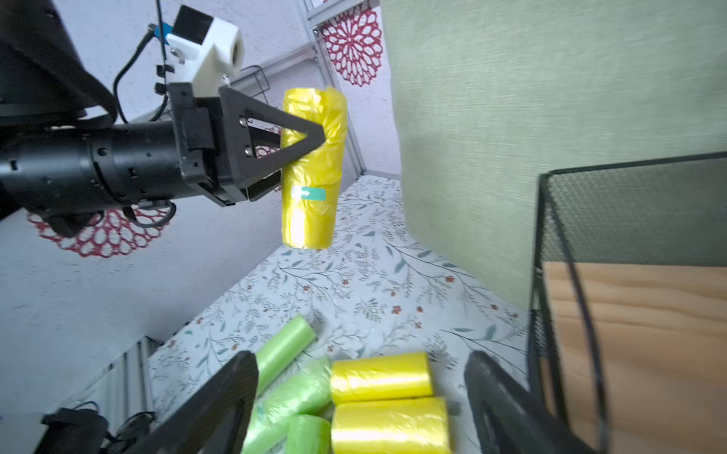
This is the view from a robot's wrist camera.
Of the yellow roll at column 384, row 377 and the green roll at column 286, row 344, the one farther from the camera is the green roll.
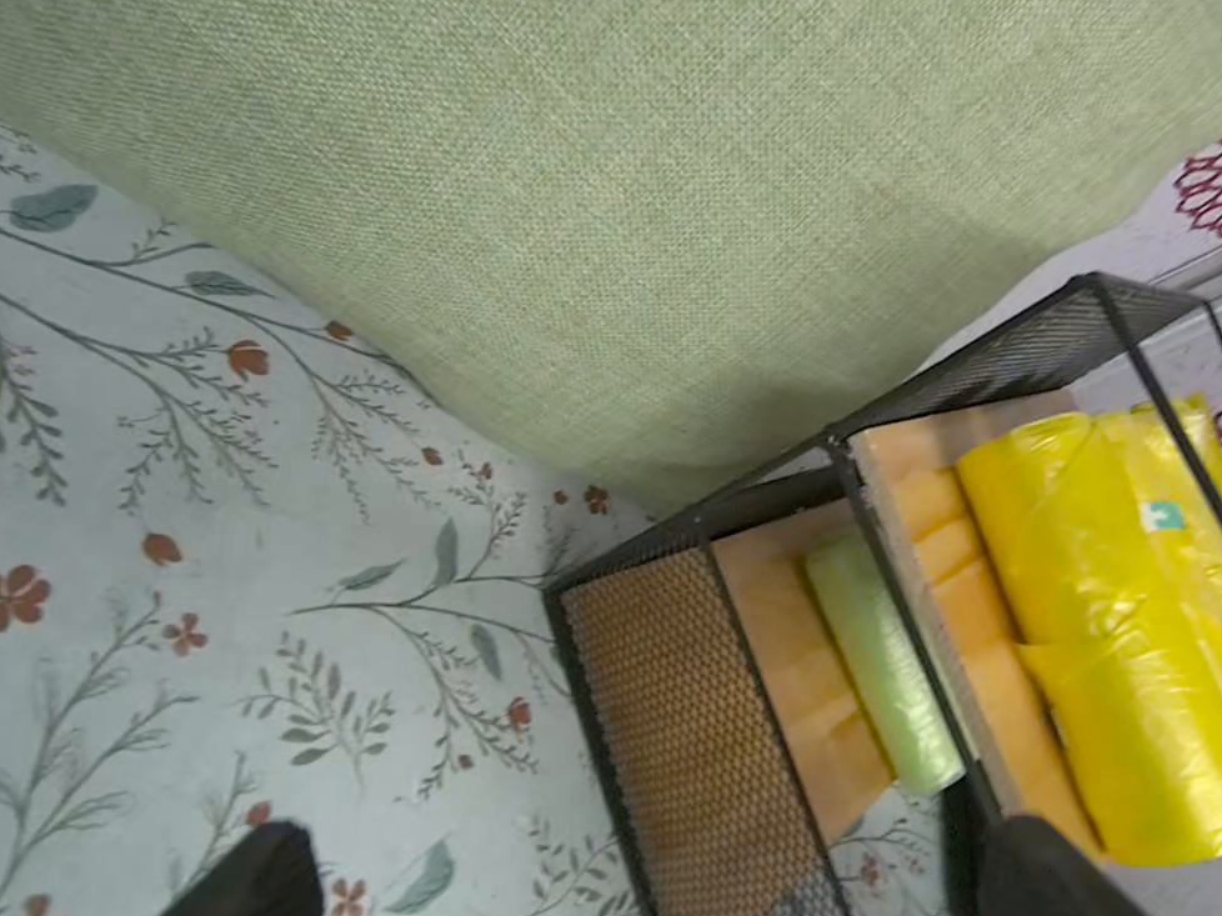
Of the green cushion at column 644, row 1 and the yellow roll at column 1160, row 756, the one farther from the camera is the yellow roll.
